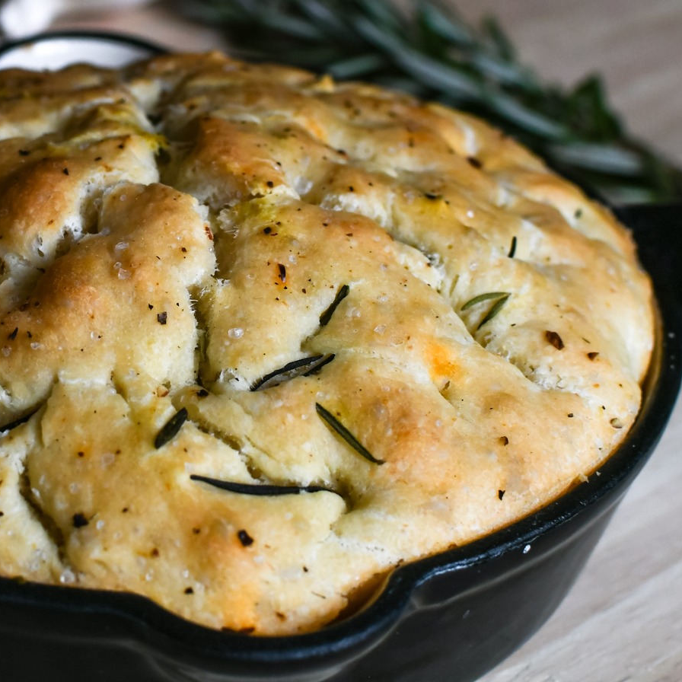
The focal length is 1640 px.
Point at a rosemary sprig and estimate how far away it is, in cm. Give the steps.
Position in the image: (256, 487)
Opposite edges: (189, 478), (333, 491)
Apparent size = √((333 - 189)² + (491 - 478)²) = 145 px
Real size ≈ 3.0 cm
Distance = focal length · real size / apparent size = 1640 · 3.0 / 145 = 33.9 cm
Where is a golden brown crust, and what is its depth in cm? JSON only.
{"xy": [153, 304], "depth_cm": 36.8}
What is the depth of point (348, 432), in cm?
35.4
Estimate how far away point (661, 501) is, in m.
0.46
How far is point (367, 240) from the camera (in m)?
0.39
